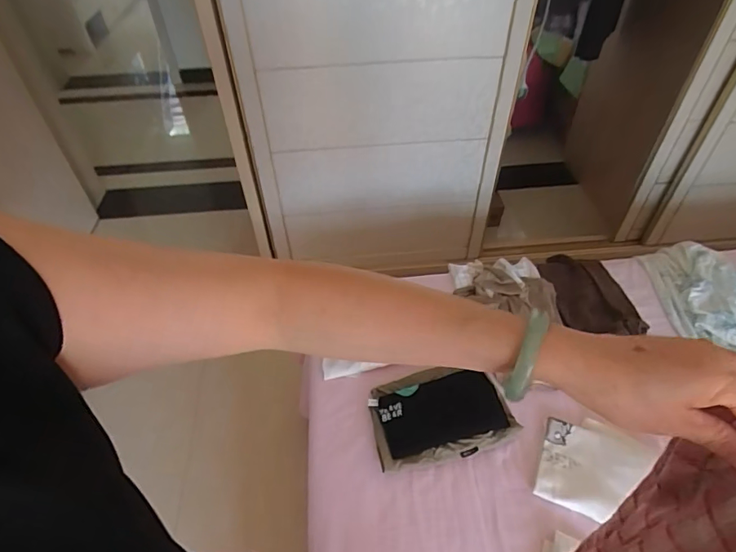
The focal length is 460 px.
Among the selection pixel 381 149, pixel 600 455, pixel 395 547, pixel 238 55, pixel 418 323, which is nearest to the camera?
pixel 418 323

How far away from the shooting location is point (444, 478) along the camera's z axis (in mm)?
874

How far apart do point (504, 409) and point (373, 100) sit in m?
0.930

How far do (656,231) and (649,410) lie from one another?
1.906 metres

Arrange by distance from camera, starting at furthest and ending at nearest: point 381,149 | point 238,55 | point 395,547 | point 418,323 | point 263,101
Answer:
point 381,149 → point 263,101 → point 238,55 → point 395,547 → point 418,323

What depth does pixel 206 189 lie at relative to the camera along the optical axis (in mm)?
2533

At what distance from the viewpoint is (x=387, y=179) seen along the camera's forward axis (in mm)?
1529

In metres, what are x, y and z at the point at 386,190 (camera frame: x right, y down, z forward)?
(0.062, -0.290, 1.556)

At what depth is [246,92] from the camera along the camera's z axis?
124.8 cm

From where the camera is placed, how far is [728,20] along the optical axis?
1.310 m

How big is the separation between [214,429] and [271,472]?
20.4 cm

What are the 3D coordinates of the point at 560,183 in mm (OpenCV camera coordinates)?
(1027, -495, 2447)

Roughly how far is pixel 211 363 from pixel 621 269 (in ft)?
3.935

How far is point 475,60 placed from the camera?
4.261 feet

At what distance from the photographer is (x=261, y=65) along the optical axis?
1.236 m

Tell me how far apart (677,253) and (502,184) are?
1.209m

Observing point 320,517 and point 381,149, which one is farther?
point 381,149

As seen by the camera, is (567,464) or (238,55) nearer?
(567,464)

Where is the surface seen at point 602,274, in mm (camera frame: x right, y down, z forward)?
(639, -3, 1247)

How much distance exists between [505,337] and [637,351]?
0.263 ft

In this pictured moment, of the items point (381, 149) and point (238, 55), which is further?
point (381, 149)

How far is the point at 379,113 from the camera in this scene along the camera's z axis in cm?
137.9

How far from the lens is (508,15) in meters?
1.232
